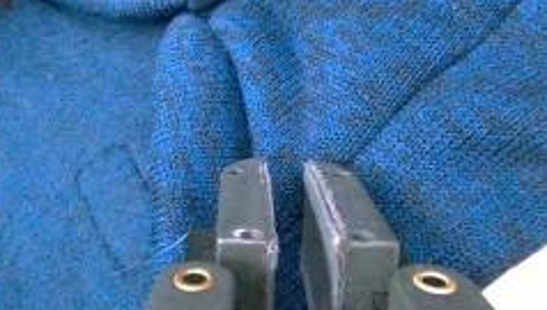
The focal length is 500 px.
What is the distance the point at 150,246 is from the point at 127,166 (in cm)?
3.7

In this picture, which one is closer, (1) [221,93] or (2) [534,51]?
(2) [534,51]

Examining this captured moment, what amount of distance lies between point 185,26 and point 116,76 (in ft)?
0.107

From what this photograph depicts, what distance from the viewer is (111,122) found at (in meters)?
0.165

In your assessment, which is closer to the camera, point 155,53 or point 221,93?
point 221,93

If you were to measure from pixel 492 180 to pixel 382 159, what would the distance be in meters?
0.021

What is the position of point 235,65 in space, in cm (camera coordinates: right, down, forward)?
(-1.2, -2.7, 14.9)

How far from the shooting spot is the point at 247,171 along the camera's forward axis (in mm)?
102

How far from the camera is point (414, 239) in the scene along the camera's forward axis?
97 mm

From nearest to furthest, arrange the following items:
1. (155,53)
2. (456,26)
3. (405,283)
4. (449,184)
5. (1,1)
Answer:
1. (405,283)
2. (449,184)
3. (456,26)
4. (1,1)
5. (155,53)

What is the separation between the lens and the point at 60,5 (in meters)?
0.185

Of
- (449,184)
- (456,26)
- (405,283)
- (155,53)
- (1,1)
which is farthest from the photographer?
(155,53)

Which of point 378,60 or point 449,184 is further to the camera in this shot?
point 378,60

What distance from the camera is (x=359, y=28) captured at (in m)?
0.138

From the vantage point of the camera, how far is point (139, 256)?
0.425 ft

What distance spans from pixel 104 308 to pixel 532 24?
0.400ft

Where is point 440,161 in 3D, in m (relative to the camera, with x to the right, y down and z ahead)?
(0.032, 0.001, 0.100)

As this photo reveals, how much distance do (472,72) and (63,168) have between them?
12.7 cm

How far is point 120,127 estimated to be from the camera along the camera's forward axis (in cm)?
16.3

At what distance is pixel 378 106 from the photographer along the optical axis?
4.56 inches

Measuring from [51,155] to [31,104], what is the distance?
0.088 feet

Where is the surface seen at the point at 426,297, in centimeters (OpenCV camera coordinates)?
(2.0, 1.9, 6.7)

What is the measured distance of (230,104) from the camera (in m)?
0.141
